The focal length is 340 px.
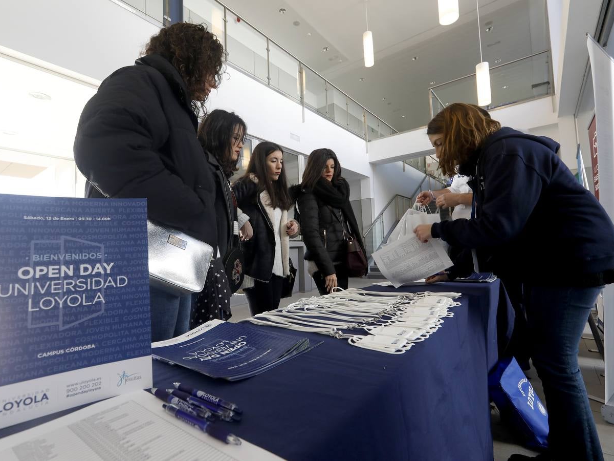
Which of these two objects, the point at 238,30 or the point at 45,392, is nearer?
the point at 45,392

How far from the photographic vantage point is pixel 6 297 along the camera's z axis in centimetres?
37

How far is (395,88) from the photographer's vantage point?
34.4ft

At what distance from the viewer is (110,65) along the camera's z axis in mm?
3369

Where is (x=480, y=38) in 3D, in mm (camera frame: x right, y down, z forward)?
(3837, -4251, 7606)

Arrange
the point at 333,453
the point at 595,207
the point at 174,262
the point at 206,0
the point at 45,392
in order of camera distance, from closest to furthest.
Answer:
the point at 333,453 → the point at 45,392 → the point at 174,262 → the point at 595,207 → the point at 206,0

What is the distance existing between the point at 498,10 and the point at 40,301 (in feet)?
30.1

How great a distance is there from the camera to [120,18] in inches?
137

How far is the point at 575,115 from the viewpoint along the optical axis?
5.38 m

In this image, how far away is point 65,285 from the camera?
0.41 m

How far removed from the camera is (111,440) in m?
0.34

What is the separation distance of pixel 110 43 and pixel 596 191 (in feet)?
15.2

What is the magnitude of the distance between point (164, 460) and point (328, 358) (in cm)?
31

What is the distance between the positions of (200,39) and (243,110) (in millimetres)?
4045

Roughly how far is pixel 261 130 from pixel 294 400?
522 cm

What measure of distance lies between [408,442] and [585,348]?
3140mm

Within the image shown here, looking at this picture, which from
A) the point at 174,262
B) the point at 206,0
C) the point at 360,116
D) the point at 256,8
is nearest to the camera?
the point at 174,262

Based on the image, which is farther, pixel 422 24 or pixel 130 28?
pixel 422 24

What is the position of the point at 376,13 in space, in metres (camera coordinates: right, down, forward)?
(1.41, -4.39, 6.90)

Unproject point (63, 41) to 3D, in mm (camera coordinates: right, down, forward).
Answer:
(-2193, -1696, 2997)

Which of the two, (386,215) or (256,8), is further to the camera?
(386,215)

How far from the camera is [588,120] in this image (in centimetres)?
474

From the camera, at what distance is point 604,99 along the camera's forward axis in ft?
5.82
